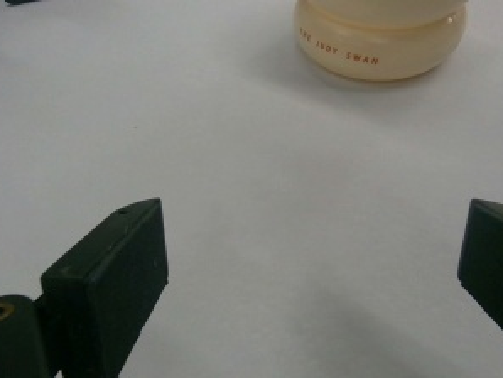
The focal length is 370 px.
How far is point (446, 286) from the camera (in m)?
0.145
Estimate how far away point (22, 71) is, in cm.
24.7
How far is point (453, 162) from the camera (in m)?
0.180
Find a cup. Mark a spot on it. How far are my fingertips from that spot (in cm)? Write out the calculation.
Where the fingertips would meet: pixel (306, 223), depth ≈ 11.2 cm
Cup: pixel (380, 34), depth ≈ 19.0 cm
Ahead = object depth − fingertip depth = 19.0 − 11.2 = 7.8 cm
Right of the fingertips ≈ 4.5 cm
Down from the fingertips ≈ -9.4 cm
Straight-line distance = √(ahead² + right² + down²) = √(7.8² + 4.5² + (-9.4)²) = 13.0 cm
